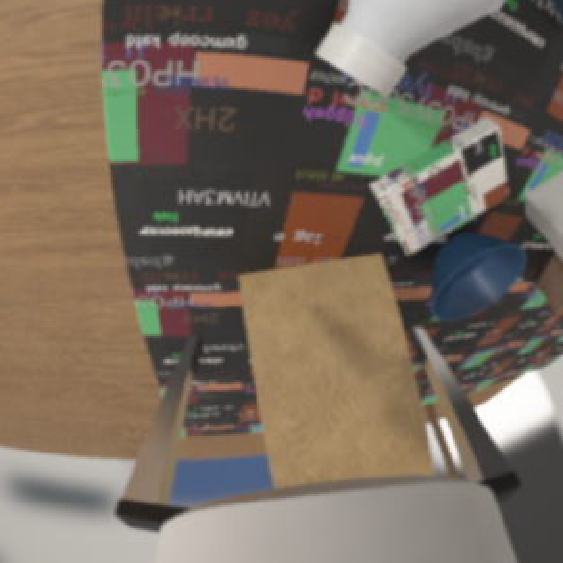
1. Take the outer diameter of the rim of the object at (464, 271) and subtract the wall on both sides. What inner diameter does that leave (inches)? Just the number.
3.1
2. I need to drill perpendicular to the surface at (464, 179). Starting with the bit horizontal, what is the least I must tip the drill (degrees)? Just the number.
90
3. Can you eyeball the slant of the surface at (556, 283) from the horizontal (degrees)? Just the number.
90
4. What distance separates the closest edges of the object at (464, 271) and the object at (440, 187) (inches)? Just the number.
0.6
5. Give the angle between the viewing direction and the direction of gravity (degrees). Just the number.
50
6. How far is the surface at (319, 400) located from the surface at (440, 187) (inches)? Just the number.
5.5
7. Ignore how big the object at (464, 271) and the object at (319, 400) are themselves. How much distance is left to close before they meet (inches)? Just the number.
1.2
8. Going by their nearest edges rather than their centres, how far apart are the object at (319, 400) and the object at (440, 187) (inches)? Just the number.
0.6
